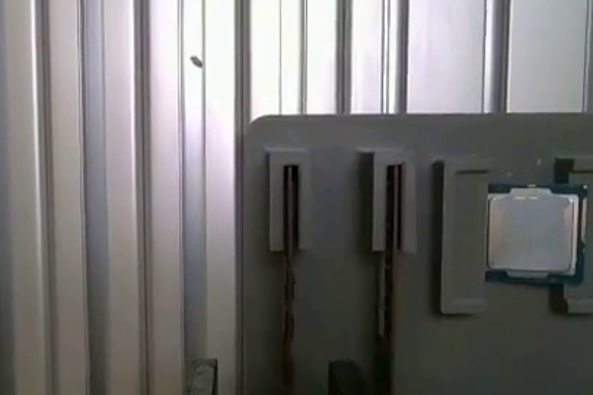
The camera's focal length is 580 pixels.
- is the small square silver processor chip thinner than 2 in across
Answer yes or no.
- yes
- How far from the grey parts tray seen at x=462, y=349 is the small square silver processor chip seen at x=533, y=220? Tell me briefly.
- Just about 2.2 in.
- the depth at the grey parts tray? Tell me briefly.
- I'd estimate 8.8 in.
